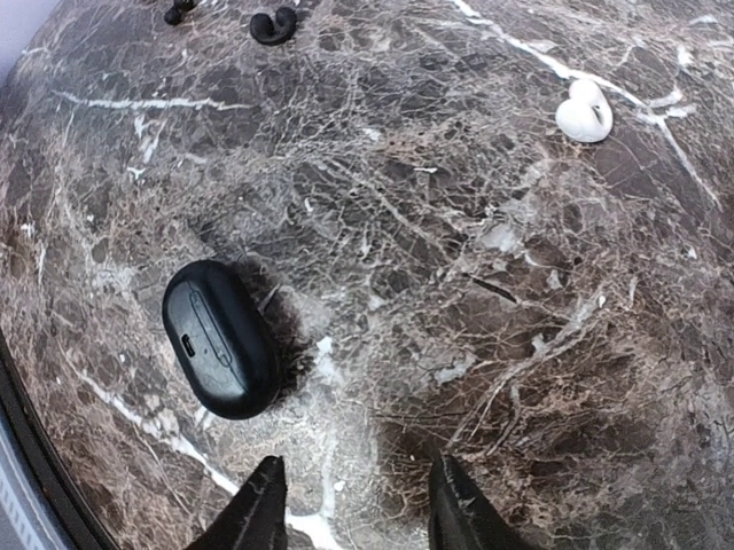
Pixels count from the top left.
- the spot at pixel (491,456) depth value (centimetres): 12.1
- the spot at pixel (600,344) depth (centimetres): 11.7
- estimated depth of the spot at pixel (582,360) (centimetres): 11.8
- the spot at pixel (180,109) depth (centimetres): 19.9
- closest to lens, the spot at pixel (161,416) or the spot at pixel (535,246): spot at pixel (535,246)
